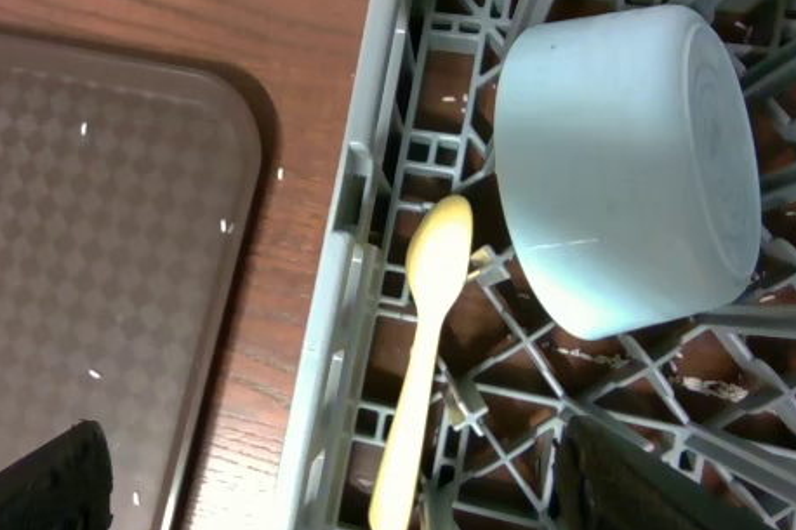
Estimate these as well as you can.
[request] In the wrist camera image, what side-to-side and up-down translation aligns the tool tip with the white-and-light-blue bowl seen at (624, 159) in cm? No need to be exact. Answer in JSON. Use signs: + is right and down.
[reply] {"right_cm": 9, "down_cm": -3}
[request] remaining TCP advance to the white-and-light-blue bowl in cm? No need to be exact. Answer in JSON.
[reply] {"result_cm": 9}
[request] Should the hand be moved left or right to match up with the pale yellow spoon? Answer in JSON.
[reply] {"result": "right"}
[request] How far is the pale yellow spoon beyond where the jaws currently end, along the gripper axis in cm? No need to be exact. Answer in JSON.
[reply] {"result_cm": 14}
